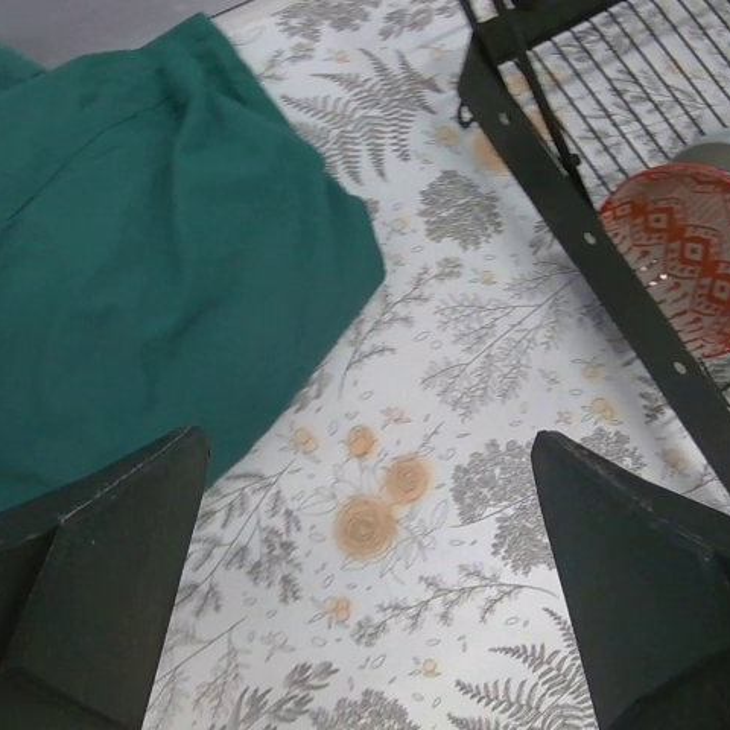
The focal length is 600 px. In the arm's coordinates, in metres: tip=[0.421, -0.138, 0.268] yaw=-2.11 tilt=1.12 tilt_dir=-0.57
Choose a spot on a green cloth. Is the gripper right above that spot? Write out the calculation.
Green cloth: pixel (154, 262)
Going straight down, the gripper lands at: (348, 488)
Gap right in the picture ≈ -0.120 m
Gap up in the picture ≈ 0.131 m
Picture right, in the arm's axes = (cos(yaw), sin(yaw)) = (cos(-2.11), sin(-2.11)) = (-0.513, -0.858)
Picture up, in the arm's axes = (-sin(yaw), cos(yaw)) = (0.858, -0.513)
Move = gap right * picture right + gap up * picture up = -0.120 * (-0.513, -0.858) + 0.131 * (0.858, -0.513) = (0.174, 0.036) m
Goal = tip + move = (0.421, -0.138) + (0.174, 0.036) = (0.595, -0.102) m
Length of the move = sqrt(0.174^2 + 0.036^2) = 0.178 m
Lined up (within 0.02 m)? 0.178 >= 0.02, so no
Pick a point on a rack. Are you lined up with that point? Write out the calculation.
Rack: pixel (641, 76)
Going straight down, the gripper lands at: (348, 488)
Gap right in the picture ≈ 0.221 m
Gap up in the picture ≈ 0.310 m
Picture right, in the arm's axes = (cos(yaw), sin(yaw)) = (cos(-2.11), sin(-2.11)) = (-0.513, -0.858)
Picture up, in the arm's axes = (-sin(yaw), cos(yaw)) = (0.858, -0.513)
Move = gap right * picture right + gap up * picture up = 0.221 * (-0.513, -0.858) + 0.310 * (0.858, -0.513) = (0.153, -0.349) m
Goal = tip + move = (0.421, -0.138) + (0.153, -0.349) = (0.574, -0.487) m
Length of the move = sqrt(0.153^2 + (-0.349)^2) = 0.381 m
Lined up (within 0.02 m)? 0.381 >= 0.02, so no
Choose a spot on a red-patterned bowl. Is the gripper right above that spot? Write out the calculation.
Red-patterned bowl: pixel (701, 236)
Going straight down, the gripper lands at: (348, 488)
Gap right in the picture ≈ 0.219 m
Gap up in the picture ≈ 0.153 m
Picture right, in the arm's axes = (cos(yaw), sin(yaw)) = (cos(-2.11), sin(-2.11)) = (-0.513, -0.858)
Picture up, in the arm's axes = (-sin(yaw), cos(yaw)) = (0.858, -0.513)
Move = gap right * picture right + gap up * picture up = 0.219 * (-0.513, -0.858) + 0.153 * (0.858, -0.513) = (0.019, -0.266) m
Goal = tip + move = (0.421, -0.138) + (0.019, -0.266) = (0.440, -0.404) m
Length of the move = sqrt(0.019^2 + (-0.266)^2) = 0.267 m
Lined up (within 0.02 m)? 0.267 >= 0.02, so no
